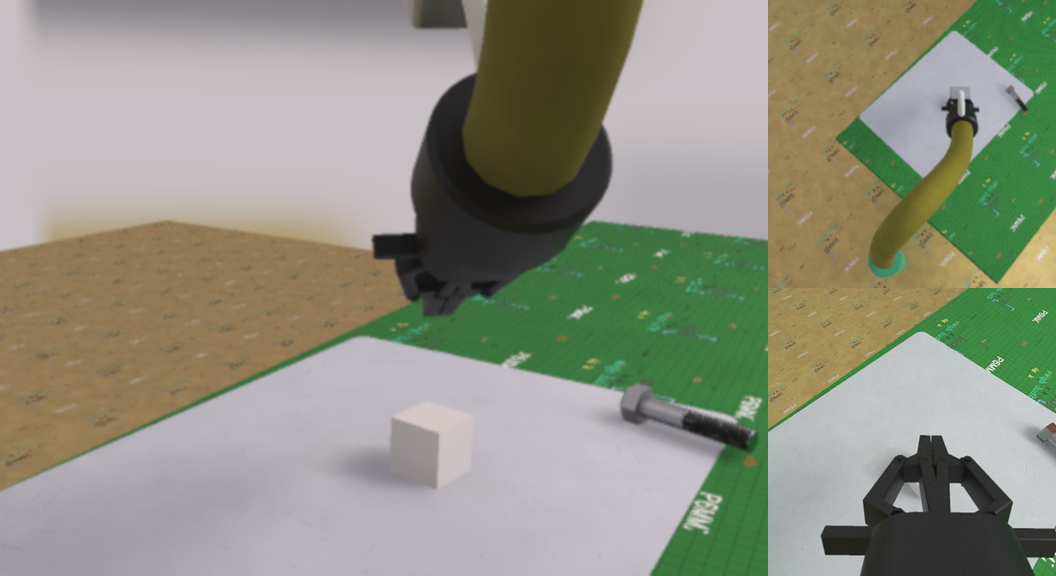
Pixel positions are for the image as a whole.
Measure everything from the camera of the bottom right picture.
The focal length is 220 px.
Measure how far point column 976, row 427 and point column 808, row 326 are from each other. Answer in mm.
2000mm
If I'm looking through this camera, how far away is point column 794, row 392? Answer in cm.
151.2cm
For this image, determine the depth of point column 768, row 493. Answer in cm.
25.6cm
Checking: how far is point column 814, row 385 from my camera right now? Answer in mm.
1545mm
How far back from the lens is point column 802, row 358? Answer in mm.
1668mm
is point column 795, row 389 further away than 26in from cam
Yes
